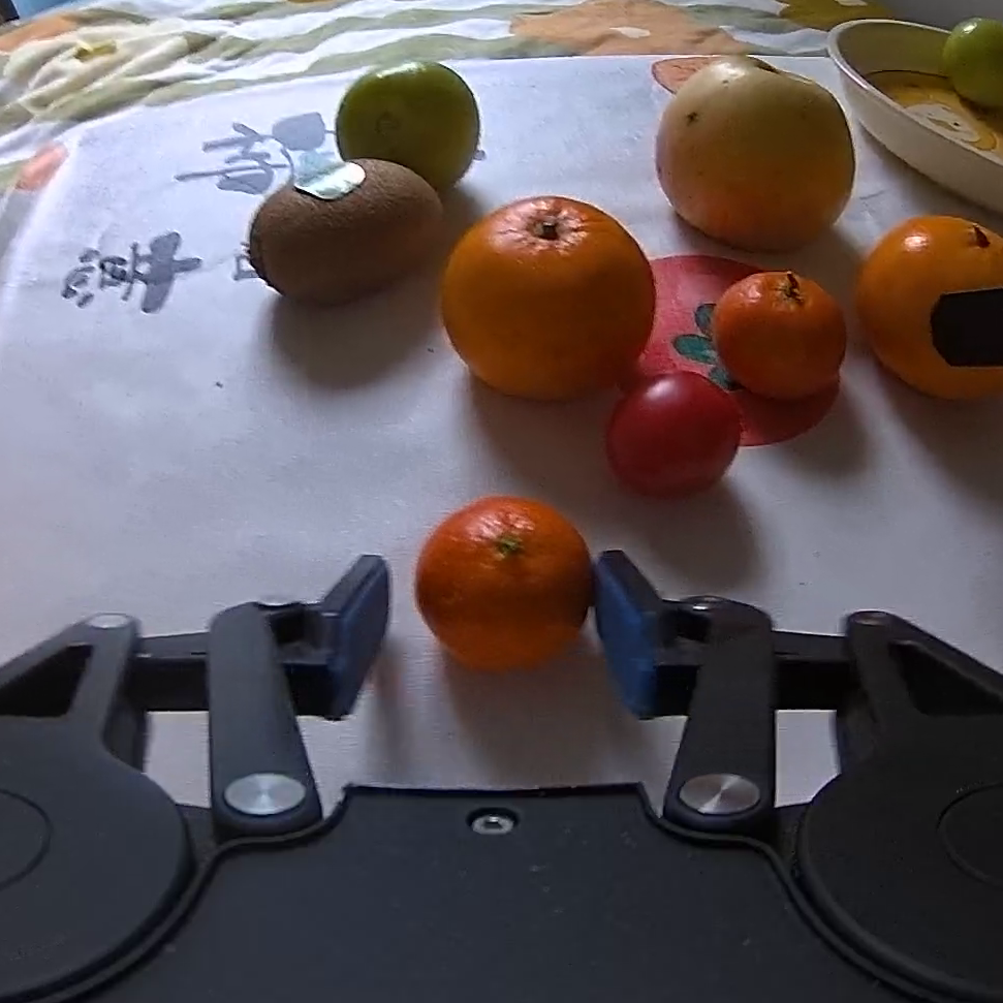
The arm nudges the green apple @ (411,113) directly toward the small red tomato @ (675,430). In which image direction does the green apple move, left or right?
Answer:
right
Suppose we store range-from-camera for the green apple and the small red tomato @ (675,430). Which gets the minimum of the two ranges, the green apple or the small red tomato @ (675,430)?
Answer:
the small red tomato
Under the convention that brightness falls off with distance from the lens in a depth image, which object shows up more dimly, the green apple or the small red tomato @ (675,430)?
Answer:
the green apple
Say someone nudges the small red tomato @ (675,430) straight toward the middle of the picture. Would it slide left or right?
Answer:
left
Ranking the objects by how close they appear to the image's bottom edge, closest first, does the small red tomato @ (675,430) rank above the green apple?
Answer:
yes
